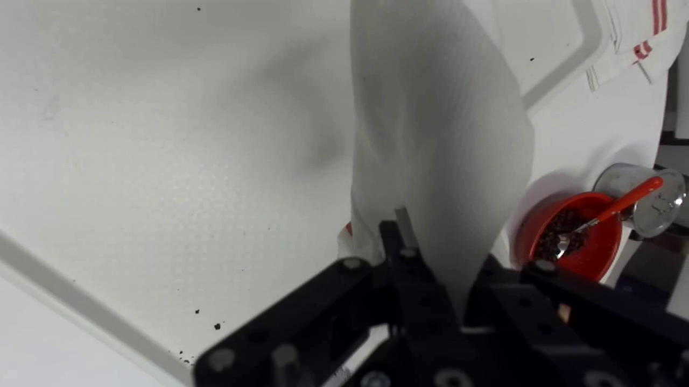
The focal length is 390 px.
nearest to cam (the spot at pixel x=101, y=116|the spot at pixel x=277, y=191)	The spot at pixel x=101, y=116
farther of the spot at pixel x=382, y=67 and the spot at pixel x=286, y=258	The spot at pixel x=286, y=258
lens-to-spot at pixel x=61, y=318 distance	38.4cm
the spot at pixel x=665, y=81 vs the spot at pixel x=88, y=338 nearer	The spot at pixel x=88, y=338
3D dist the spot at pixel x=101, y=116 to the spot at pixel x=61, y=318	20.3cm
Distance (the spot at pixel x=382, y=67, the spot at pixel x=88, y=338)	41.4cm
